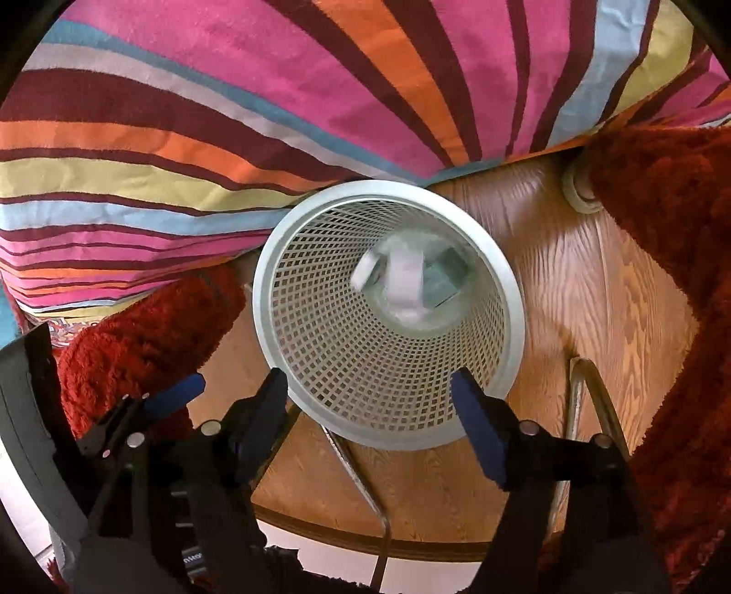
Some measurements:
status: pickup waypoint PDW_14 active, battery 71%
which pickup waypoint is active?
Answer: The active pickup waypoint is PDW_14.
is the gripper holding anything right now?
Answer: No, the jaws are open and nothing is gripped between them.
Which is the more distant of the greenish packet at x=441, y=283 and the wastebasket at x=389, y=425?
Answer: the greenish packet
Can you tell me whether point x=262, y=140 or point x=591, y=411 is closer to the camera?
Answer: point x=262, y=140
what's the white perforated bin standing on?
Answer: a wood-grain surface
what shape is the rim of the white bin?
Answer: round, like a circle
